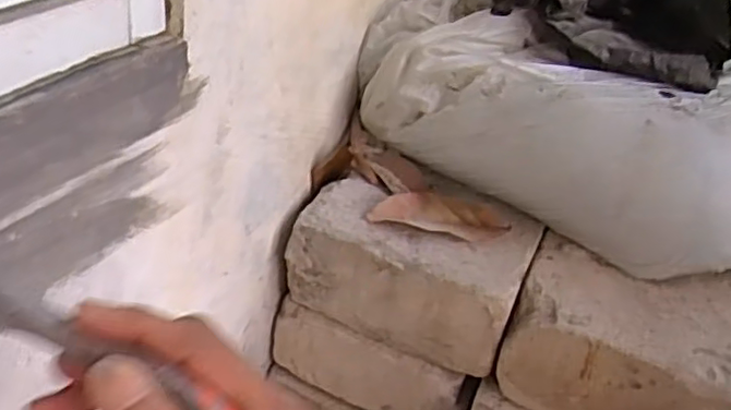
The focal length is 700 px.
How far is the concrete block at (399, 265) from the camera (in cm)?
64.9
